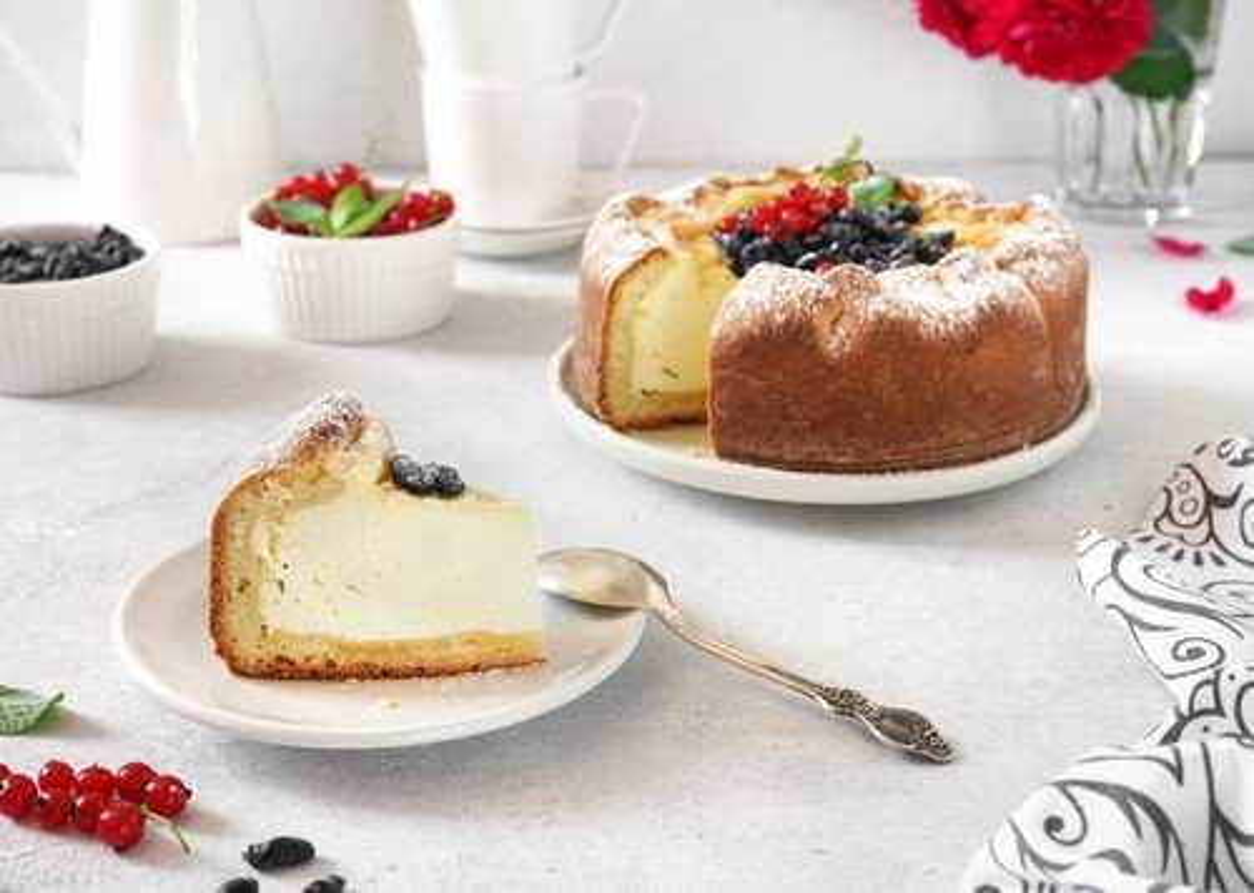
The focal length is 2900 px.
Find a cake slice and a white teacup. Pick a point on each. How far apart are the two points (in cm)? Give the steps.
Cake slice: at (367, 560), depth ≈ 92.2 cm
White teacup: at (515, 144), depth ≈ 135.8 cm
Offset across the image ≈ 18.1 cm
Depth offset = 135.8 - 92.2 = 43.6 cm
Distance = √(offset across the image² + depth offset²) = √(18.1² + 43.6²) = 47.2 cm
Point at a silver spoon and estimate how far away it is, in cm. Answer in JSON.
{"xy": [655, 598], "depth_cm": 96.2}
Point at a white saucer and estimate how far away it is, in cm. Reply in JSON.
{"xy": [801, 487], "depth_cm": 104.4}
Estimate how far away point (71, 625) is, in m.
0.98
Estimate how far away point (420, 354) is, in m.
1.25
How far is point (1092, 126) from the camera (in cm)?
141.6
